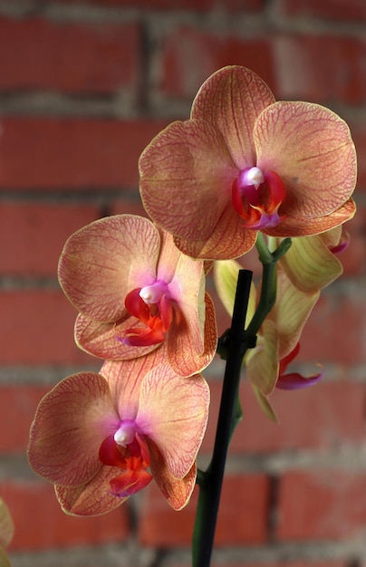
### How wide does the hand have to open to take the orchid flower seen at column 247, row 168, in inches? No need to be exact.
About 3 inches.

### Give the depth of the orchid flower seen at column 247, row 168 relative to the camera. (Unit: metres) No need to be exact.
Depth: 0.46 metres.

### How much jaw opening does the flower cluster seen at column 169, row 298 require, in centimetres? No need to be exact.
Something like 12 centimetres.

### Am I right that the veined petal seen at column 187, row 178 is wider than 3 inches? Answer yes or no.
No

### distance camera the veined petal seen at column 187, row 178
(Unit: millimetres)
I'd estimate 439 millimetres.

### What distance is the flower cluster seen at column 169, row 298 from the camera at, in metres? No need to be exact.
About 0.47 metres.

